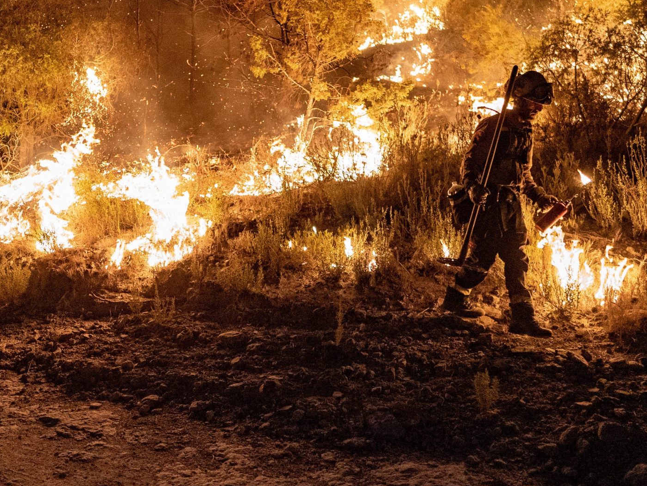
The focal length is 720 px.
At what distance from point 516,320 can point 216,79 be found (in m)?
18.8

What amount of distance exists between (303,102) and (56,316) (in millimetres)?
10936

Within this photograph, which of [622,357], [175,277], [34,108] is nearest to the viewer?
[622,357]

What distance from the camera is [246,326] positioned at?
235 inches

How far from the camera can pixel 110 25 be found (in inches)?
708

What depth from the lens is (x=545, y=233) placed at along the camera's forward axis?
23.1ft

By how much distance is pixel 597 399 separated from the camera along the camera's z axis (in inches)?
180

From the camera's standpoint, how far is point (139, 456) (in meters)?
4.18

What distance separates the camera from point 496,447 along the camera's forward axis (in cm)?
417

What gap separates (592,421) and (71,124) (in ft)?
40.8

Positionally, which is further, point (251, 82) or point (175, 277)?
point (251, 82)

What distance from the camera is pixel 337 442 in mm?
4308

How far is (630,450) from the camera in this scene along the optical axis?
3.98 metres

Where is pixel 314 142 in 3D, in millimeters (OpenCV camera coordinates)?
(-179, -1860, 13287)

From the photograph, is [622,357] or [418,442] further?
[622,357]

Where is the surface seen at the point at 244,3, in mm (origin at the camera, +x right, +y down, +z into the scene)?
(-1680, -5090, 15000)

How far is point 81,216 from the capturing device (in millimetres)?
9124

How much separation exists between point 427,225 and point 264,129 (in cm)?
1088

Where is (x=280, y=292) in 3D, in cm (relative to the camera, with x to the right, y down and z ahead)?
(-40, 45, 657)

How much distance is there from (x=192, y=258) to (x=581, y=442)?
4.43 meters

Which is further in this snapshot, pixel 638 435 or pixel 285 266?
pixel 285 266

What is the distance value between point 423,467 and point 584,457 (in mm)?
816

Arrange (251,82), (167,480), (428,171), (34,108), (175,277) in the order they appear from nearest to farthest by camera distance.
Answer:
(167,480) < (175,277) < (428,171) < (34,108) < (251,82)
